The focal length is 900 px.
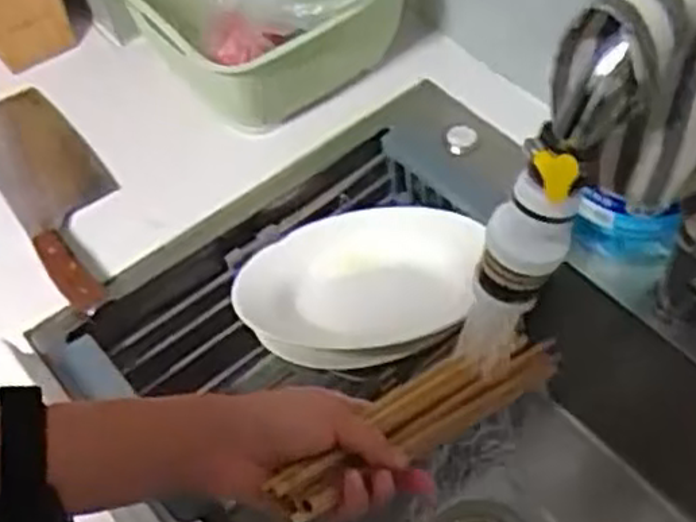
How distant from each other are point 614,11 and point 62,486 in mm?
344

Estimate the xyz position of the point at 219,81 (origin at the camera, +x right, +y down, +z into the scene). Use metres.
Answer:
(-0.123, -0.171, 0.866)

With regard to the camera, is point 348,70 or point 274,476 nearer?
point 274,476

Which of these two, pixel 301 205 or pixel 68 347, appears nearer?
pixel 68 347

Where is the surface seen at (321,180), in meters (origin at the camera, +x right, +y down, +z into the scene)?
(-0.025, -0.077, 0.855)

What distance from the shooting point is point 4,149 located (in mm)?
1048

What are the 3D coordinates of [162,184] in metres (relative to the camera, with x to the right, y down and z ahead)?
(-0.202, -0.084, 0.987)

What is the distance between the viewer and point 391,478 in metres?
0.504

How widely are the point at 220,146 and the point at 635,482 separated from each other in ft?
1.719

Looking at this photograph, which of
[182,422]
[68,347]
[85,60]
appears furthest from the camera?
[85,60]

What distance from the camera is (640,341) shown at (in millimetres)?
815

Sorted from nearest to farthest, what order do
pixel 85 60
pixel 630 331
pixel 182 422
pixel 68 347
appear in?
pixel 182 422 → pixel 68 347 → pixel 630 331 → pixel 85 60

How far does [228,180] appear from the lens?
92.8 cm

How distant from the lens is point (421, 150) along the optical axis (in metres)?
0.827

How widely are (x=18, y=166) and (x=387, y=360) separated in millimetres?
566

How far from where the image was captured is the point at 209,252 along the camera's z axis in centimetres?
79.5

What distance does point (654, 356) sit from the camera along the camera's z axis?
0.818 meters

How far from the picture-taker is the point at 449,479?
0.849 m

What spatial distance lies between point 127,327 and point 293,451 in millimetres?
339

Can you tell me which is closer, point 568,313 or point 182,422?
point 182,422

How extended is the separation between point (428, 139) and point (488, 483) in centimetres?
33.0

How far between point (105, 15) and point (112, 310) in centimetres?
32.7

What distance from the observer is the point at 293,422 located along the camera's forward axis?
1.613ft
